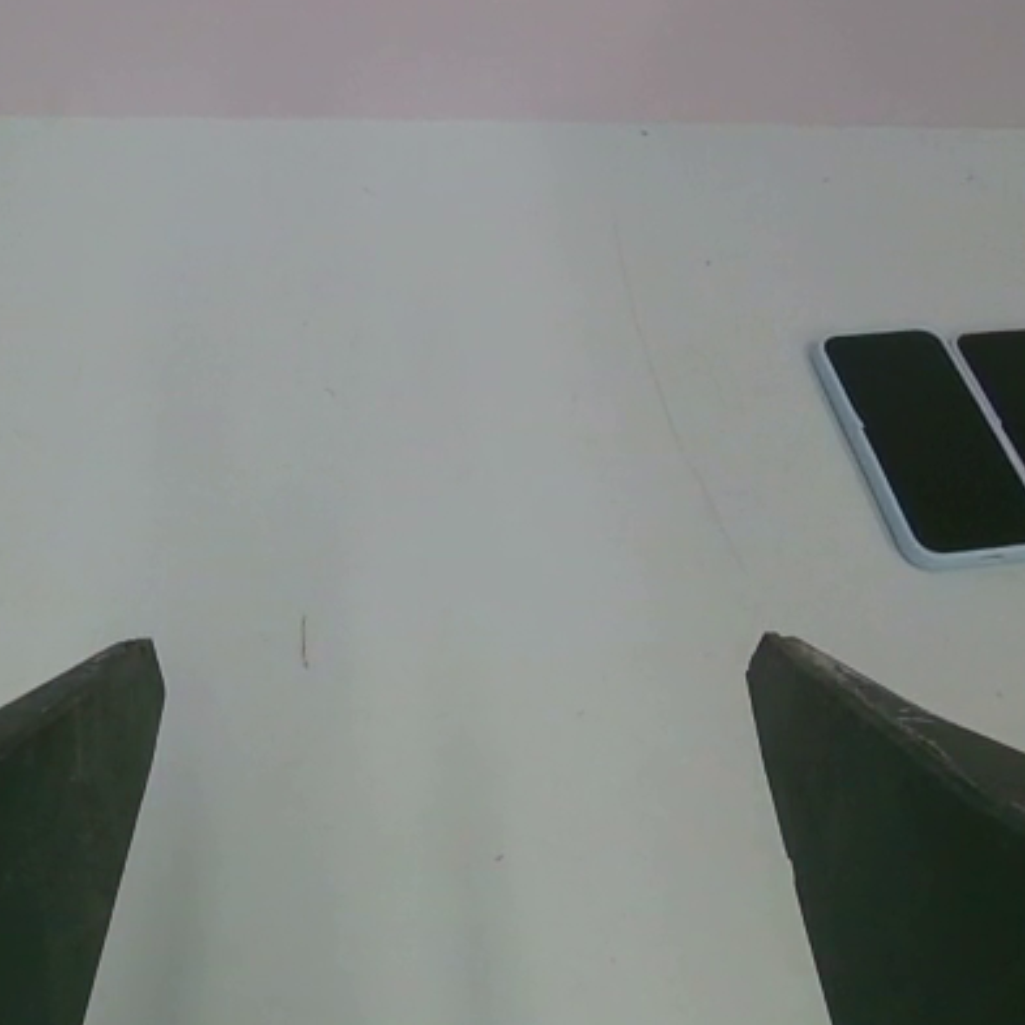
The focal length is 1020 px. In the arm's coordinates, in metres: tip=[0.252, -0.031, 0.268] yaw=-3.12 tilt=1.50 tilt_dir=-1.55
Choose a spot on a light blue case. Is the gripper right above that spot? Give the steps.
Light blue case: pixel (924, 556)
Going straight down, the gripper lands at: (430, 1001)
Offset right in the picture ≈ 0.229 m
Offset up in the picture ≈ 0.194 m
Picture right, in the arm's axes = (cos(yaw), sin(yaw)) = (cos(-3.12), sin(-3.12)) = (-1.000, -0.022)
Picture up, in the arm's axes = (-sin(yaw), cos(yaw)) = (0.022, -1.000)
Move = offset right × picture right + offset up × picture up = 0.229 × (-1.000, -0.022) + 0.194 × (0.022, -1.000) = (-0.225, -0.199) m
Target = tip + move = (0.252, -0.031) + (-0.225, -0.199) = (0.027, -0.230) m
Length of the move = √((-0.225)² + (-0.199)²) = 0.300 m
Lined up (within 0.02 m)? 0.300 ≥ 0.02, so no
